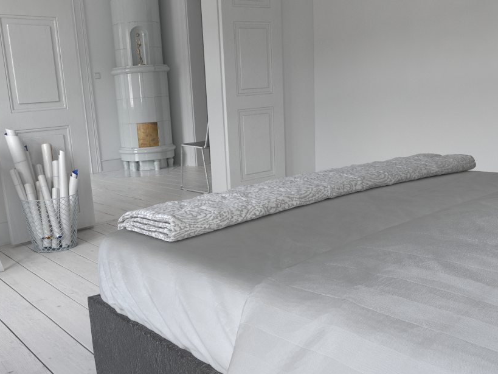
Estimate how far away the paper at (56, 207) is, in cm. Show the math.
Edges: (54, 187), (56, 248)
Real span ≈ 40.2 cm
Apparent span = √((56 − 54)² + (248 − 187)²) = 61 px
Focal length ≈ 540 px
Distance = focal length × real span / apparent span = 540 × 40.2 / 61 = 355.9 cm
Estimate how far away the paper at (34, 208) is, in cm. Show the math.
Edges: (28, 183), (41, 241)
Real span ≈ 38.4 cm
Apparent span = √((41 − 28)² + (241 − 183)²) = 59 px
Distance = focal length × real span / apparent span = 540 × 38.4 / 59 = 351.5 cm
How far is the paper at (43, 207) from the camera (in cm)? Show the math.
Edges: (38, 181), (47, 240)
Real span ≈ 39.1 cm
Apparent span = √((47 − 38)² + (240 − 181)²) = 60 px
Distance = focal length × real span / apparent span = 540 × 39.1 / 60 = 351.9 cm
